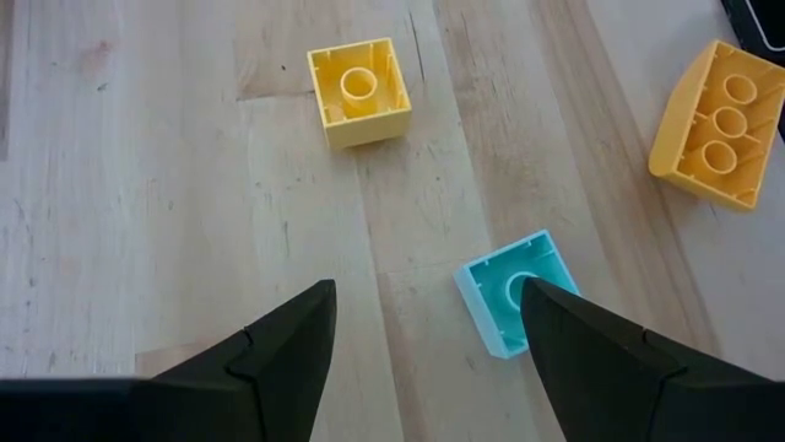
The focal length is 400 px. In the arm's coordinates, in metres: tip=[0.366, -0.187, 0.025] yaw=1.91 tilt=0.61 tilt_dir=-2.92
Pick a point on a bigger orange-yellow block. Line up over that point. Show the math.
Bigger orange-yellow block: at (719, 123)
Where the gripper would land: (415, 303)
Error right in the image: about 0.117 m
Error up in the image: about 0.067 m
Image right, in the arm's axes = (cos(yaw), sin(yaw)) = (cos(1.91), sin(1.91)) = (-0.333, 0.943)
Image up, in the arm's axes = (-sin(yaw), cos(yaw)) = (-0.943, -0.333)
Move = error right * image right + error up * image up = 0.117 * (-0.333, 0.943) + 0.067 * (-0.943, -0.333) = (-0.102, 0.088) m
Target = tip + move = (0.366, -0.187) + (-0.102, 0.088) = (0.264, -0.099) m
Distance to move = sqrt((-0.102)^2 + 0.088^2) = 0.135 m
Lined up before the move (within 0.02 m)? 0.135 >= 0.02, so no
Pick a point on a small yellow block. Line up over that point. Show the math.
Small yellow block: at (357, 90)
Where the gripper would land: (415, 303)
Error right in the image: about -0.023 m
Error up in the image: about 0.076 m
Image right, in the arm's axes = (cos(yaw), sin(yaw)) = (cos(1.91), sin(1.91)) = (-0.333, 0.943)
Image up, in the arm's axes = (-sin(yaw), cos(yaw)) = (-0.943, -0.333)
Move = error right * image right + error up * image up = -0.023 * (-0.333, 0.943) + 0.076 * (-0.943, -0.333) = (-0.064, -0.047) m
Target = tip + move = (0.366, -0.187) + (-0.064, -0.047) = (0.302, -0.234) m
Distance to move = sqrt((-0.064)^2 + (-0.047)^2) = 0.079 m
Lined up before the move (within 0.02 m)? 0.079 >= 0.02, so no
